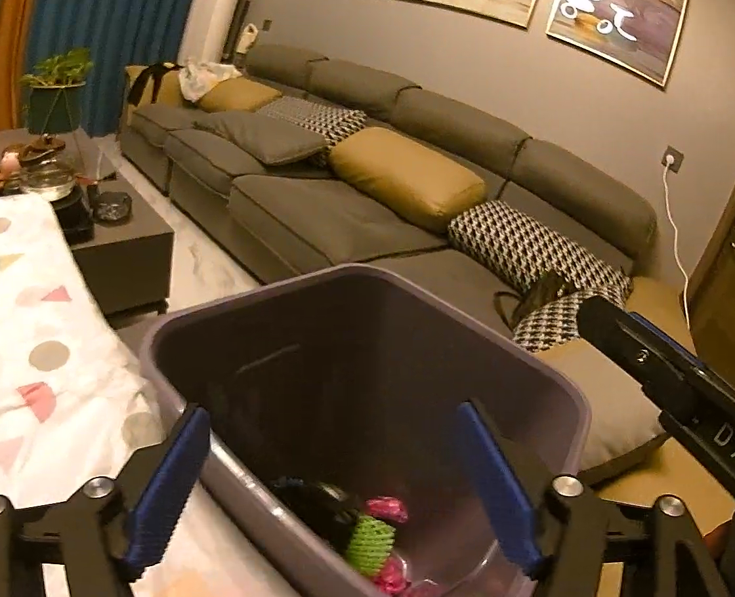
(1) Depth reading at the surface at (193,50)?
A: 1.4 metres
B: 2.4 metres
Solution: B
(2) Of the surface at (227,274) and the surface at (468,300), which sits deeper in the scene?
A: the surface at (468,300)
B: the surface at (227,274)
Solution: B
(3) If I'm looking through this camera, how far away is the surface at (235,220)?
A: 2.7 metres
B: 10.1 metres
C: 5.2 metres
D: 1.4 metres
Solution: D
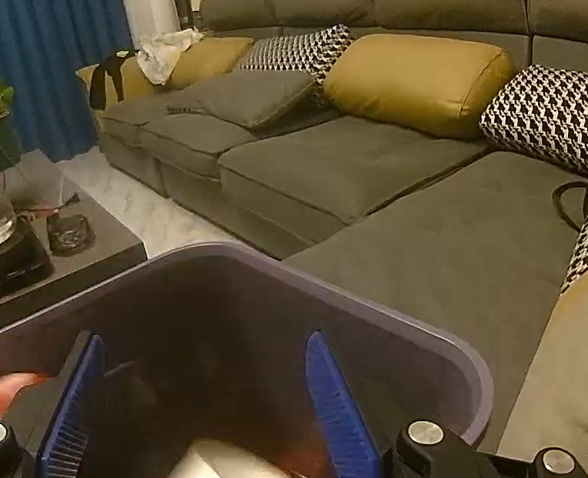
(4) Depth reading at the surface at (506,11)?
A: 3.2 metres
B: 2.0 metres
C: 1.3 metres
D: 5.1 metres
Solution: C
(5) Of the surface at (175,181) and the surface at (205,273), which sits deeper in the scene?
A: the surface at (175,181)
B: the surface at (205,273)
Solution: A
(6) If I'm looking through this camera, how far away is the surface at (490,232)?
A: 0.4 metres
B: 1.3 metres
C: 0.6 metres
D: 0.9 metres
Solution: D
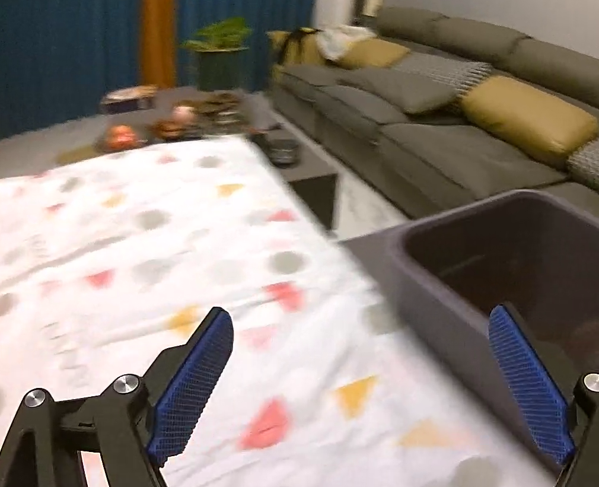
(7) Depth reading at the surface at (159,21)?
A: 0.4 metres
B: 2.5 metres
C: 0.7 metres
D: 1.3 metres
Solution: B
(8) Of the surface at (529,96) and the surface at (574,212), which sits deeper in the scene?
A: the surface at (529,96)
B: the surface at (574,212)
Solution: A
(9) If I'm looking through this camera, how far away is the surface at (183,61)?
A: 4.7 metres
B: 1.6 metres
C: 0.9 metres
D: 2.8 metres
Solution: D
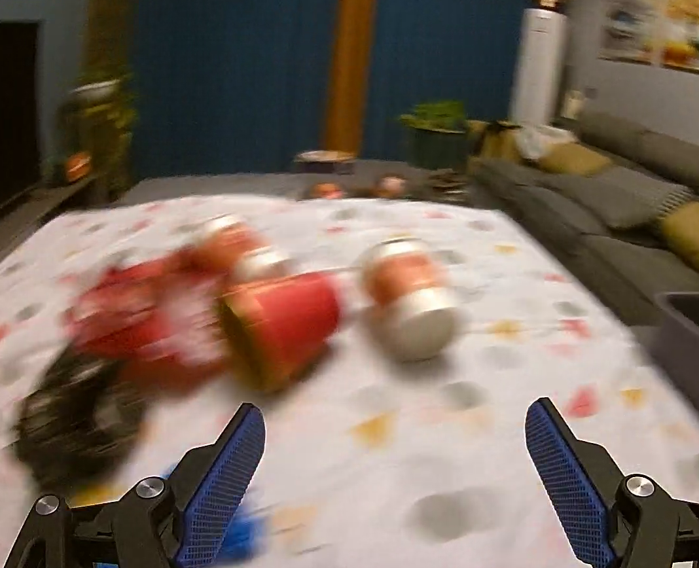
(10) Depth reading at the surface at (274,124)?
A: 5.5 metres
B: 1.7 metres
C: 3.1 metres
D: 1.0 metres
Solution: C
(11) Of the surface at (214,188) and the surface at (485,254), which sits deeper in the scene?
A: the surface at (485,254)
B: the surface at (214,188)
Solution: B
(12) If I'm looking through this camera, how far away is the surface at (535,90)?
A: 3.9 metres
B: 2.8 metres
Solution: B
